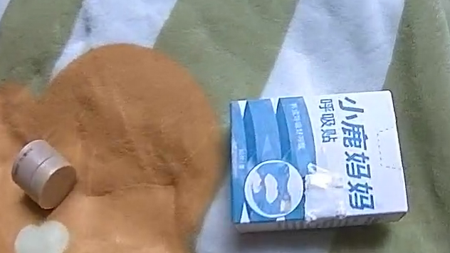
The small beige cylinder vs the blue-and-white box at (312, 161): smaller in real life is the small beige cylinder.
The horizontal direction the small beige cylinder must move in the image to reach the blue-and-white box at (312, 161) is right.
